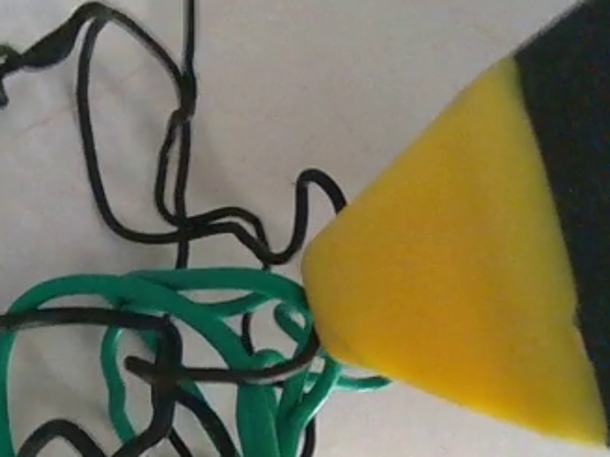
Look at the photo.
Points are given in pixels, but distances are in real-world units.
Straight-line distance, pixel x=45, y=329 to pixel x=321, y=275: 5.4 cm.
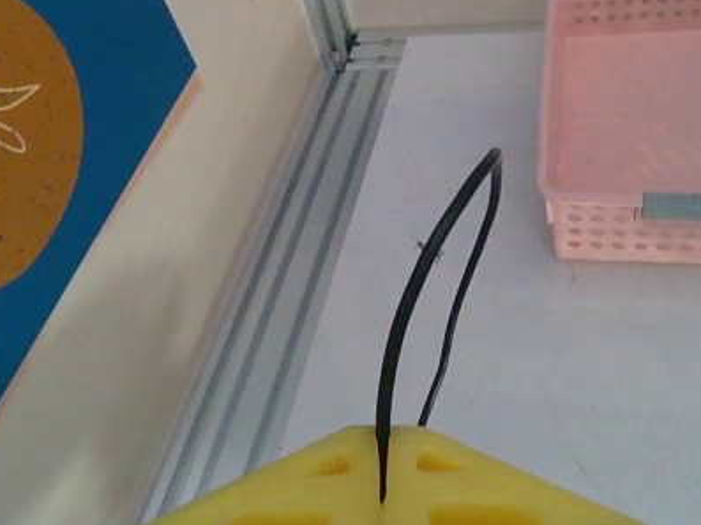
Straight-line distance, pixel x=378, y=223 to pixel x=666, y=99: 26.8 cm.
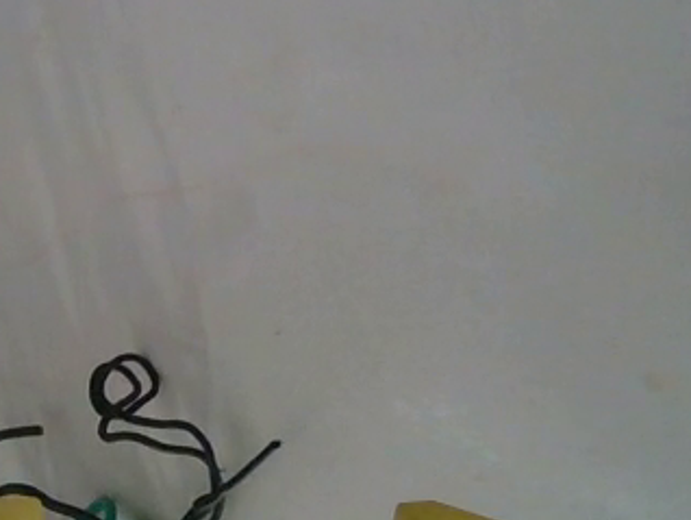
Straight-line distance, pixel x=255, y=77 to pixel x=320, y=329: 5.0 cm.
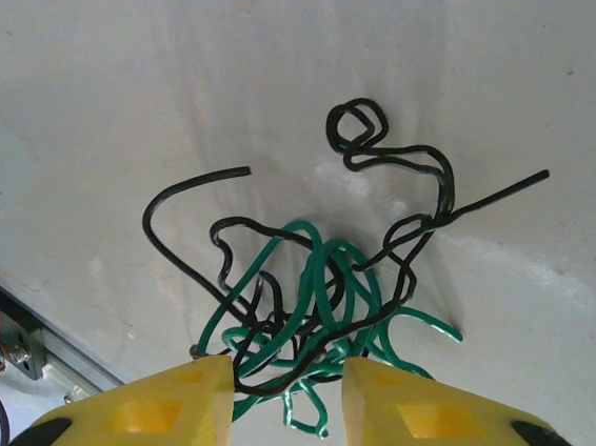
Straight-line distance, pixel x=31, y=346 to pixel x=349, y=279: 26.8 cm.
